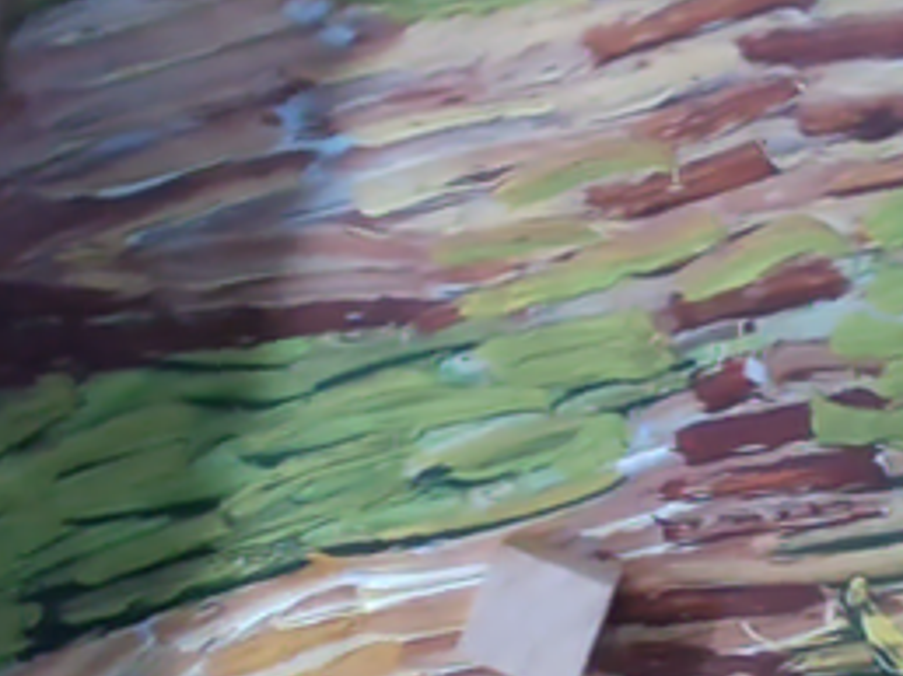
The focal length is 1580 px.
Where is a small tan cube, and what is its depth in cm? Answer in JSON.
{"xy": [547, 593], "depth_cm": 38.1}
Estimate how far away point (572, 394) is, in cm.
40.7
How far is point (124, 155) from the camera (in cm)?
40.8
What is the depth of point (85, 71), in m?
0.406
